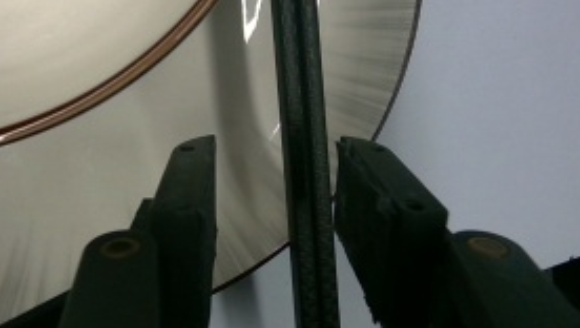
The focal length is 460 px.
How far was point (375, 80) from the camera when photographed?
5.21 inches

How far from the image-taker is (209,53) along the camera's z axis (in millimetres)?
132

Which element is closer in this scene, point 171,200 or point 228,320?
point 171,200

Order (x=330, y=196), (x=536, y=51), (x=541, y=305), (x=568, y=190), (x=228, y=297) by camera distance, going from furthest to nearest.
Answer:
(x=568, y=190) → (x=536, y=51) → (x=228, y=297) → (x=330, y=196) → (x=541, y=305)

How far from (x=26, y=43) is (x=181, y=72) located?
1.68 inches

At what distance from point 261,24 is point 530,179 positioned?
5.14 inches

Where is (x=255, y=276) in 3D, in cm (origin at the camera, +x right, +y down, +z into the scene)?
(-1.3, 4.0, 16.3)

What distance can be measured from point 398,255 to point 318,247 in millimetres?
32

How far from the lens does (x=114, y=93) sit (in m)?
0.062

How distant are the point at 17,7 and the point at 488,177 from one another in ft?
0.564

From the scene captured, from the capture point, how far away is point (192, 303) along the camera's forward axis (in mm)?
73

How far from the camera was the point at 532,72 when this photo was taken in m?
0.184

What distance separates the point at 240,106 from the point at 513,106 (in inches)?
4.35

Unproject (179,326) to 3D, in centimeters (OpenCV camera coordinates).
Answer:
(-1.8, 2.7, 7.4)

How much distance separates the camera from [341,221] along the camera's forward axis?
3.89 inches

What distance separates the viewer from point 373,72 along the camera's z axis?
0.436 feet

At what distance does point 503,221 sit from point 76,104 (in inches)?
7.13

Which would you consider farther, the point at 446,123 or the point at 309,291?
the point at 446,123

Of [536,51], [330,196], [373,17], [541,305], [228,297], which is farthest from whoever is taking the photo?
[536,51]

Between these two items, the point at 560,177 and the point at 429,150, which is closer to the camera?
the point at 429,150

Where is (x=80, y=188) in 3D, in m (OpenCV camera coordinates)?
(-0.061, 0.007, 0.127)

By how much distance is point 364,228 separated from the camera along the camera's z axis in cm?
8.7

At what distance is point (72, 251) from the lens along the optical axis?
12.6 centimetres
